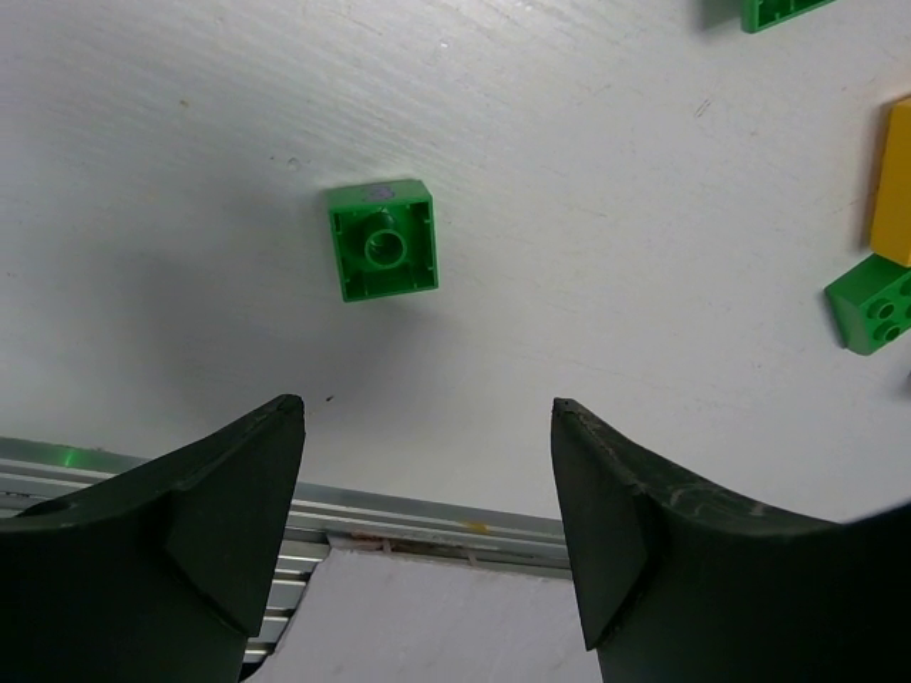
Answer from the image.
How far is the orange-yellow brick at pixel (890, 234) from the end of the gripper fingers? No need to be exact. Say it as you would aloud. Answer: Two hundred eighteen millimetres
How far left or right should I steer the arm to line up with the green brick at pixel (380, 221)? No need to be exact. Say it as you would aloud. Answer: Fifteen millimetres to the left
